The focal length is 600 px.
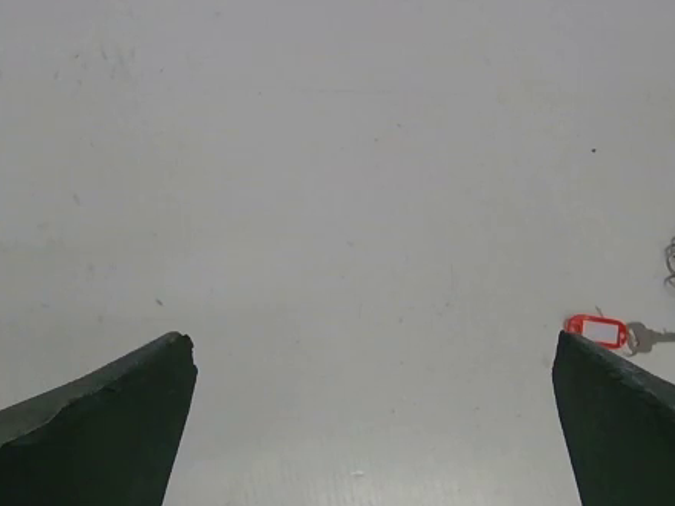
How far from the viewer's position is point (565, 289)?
45.3 cm

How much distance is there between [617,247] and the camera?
48.2 cm

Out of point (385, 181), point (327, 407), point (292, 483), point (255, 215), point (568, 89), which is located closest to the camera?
point (292, 483)

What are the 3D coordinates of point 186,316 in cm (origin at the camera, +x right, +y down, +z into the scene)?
(-9.4, 4.0, 38.2)

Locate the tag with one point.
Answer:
(597,330)

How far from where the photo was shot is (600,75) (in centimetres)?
57.5

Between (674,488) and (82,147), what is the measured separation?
1.370 feet

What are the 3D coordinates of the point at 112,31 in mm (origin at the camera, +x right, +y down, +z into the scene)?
(-171, -169, 472)

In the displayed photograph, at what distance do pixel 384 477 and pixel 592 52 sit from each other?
1.529ft

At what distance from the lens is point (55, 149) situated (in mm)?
416

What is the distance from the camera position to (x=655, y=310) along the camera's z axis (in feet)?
1.515

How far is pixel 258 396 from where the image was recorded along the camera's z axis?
369 millimetres

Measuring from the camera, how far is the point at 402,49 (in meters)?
0.531

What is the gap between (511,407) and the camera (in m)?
0.399

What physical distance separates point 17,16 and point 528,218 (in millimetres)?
416

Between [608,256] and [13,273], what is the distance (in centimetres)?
42.8

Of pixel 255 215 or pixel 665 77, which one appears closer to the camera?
pixel 255 215

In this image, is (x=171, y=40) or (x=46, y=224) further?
(x=171, y=40)
